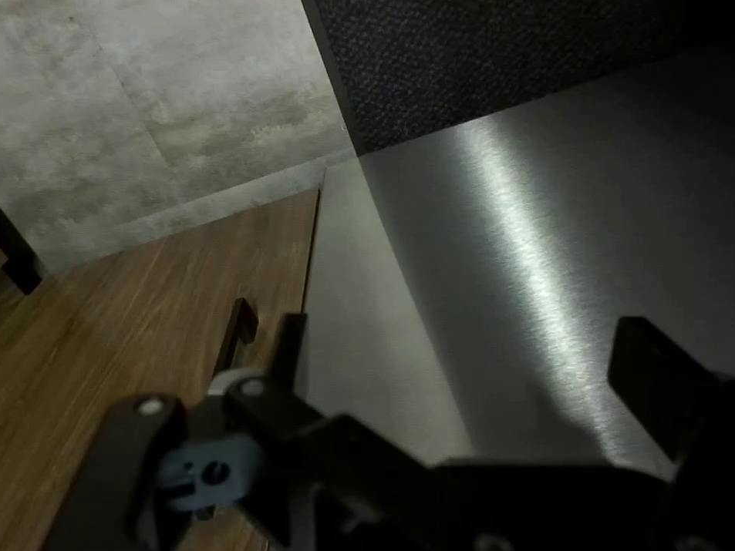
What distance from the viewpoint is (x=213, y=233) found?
31.54 inches

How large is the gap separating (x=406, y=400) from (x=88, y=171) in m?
0.742

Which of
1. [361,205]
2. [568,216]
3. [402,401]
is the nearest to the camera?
[402,401]

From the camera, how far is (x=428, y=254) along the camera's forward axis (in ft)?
1.744

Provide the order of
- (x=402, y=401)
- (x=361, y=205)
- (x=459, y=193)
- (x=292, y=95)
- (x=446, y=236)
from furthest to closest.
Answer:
(x=292, y=95)
(x=361, y=205)
(x=459, y=193)
(x=446, y=236)
(x=402, y=401)

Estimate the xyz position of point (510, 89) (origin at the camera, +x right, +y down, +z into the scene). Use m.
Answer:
(0.209, -0.273, 0.834)

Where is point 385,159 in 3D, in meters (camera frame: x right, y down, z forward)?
(0.023, -0.156, 0.758)

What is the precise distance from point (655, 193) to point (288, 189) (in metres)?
0.574

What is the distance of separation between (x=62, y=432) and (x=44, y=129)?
1.775 feet

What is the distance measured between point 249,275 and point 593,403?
0.427m

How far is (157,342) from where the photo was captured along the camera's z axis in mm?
604

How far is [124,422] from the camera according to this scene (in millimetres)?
100

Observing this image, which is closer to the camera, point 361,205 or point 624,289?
point 624,289

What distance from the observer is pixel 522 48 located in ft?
2.638

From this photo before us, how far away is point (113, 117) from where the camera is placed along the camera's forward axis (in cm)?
85.0

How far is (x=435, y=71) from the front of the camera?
81.8 centimetres

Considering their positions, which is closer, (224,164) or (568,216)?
(568,216)

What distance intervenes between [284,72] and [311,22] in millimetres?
78

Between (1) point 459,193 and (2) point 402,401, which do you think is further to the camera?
(1) point 459,193

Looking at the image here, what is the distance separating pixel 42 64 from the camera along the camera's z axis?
0.804m

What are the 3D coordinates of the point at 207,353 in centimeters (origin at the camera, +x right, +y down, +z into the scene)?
(-15.8, 7.7, 55.2)

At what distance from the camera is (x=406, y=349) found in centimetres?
43.2

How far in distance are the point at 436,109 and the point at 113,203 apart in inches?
21.49
